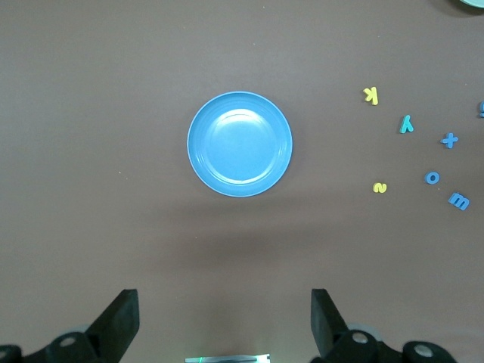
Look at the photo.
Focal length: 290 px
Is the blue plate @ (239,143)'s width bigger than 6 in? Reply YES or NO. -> YES
